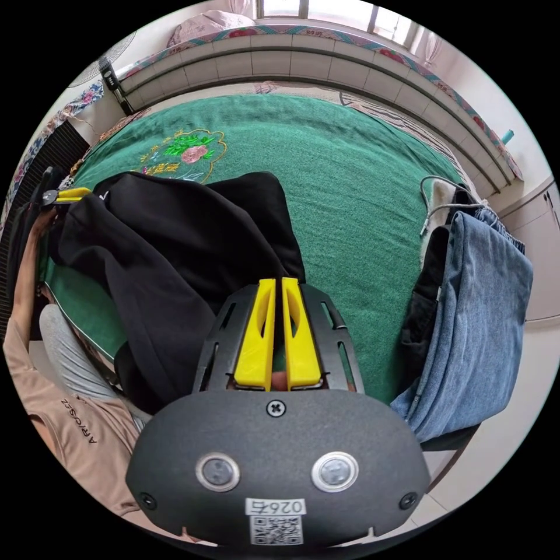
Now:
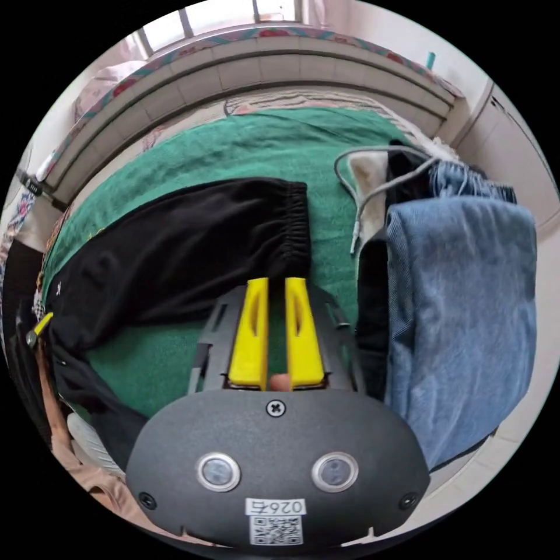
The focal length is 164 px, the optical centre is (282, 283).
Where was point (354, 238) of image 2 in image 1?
[424, 227]
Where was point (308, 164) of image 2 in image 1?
[403, 171]
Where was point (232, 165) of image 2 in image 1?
[351, 142]
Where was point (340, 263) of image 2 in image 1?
[413, 237]
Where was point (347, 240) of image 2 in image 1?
[419, 226]
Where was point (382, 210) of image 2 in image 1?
[445, 217]
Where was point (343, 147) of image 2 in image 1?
[426, 173]
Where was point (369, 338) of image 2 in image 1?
[425, 287]
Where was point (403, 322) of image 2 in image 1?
[454, 271]
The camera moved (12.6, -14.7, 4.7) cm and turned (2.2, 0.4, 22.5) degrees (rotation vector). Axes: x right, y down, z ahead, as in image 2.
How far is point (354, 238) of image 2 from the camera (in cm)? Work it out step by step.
Same point in image 1: (424, 227)
Lens distortion: too large to triangulate
Depth by eye ≈ 21.9 cm
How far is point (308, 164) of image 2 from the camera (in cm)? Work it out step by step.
Same point in image 1: (403, 171)
Lens distortion: too large to triangulate
Depth by eye ≈ 25.4 cm
